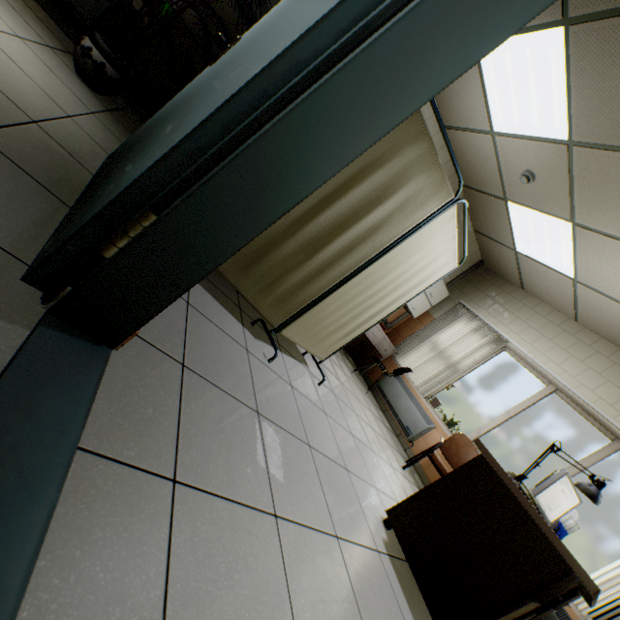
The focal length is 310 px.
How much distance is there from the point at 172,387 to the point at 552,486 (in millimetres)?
2944

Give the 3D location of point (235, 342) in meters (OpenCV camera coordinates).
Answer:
(-0.46, 0.20, 1.93)

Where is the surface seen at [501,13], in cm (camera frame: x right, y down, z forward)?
(48, -74, 77)

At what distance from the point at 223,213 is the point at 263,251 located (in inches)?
44.9

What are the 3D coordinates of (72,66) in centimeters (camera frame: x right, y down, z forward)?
(-198, -203, 259)

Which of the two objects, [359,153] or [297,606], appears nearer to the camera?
[359,153]

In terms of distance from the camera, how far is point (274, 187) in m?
0.85

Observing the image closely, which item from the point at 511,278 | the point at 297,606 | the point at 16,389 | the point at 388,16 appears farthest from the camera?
the point at 511,278

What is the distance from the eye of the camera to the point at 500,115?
11.5 ft

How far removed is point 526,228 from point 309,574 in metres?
4.90

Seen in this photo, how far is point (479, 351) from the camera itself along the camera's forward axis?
207 inches

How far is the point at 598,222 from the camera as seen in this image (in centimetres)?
327

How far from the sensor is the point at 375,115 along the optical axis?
822mm

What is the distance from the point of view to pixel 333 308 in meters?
2.41

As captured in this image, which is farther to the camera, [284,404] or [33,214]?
[284,404]

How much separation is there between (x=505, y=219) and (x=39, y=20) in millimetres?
5696

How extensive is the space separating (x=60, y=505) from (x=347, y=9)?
127 centimetres

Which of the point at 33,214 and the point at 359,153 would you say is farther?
the point at 33,214

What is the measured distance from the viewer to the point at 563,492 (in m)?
2.50

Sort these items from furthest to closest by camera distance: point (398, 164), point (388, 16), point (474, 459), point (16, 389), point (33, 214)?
point (474, 459), point (398, 164), point (33, 214), point (388, 16), point (16, 389)

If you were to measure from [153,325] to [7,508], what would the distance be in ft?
2.70

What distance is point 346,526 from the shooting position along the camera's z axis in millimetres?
1663

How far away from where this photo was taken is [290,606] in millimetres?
994
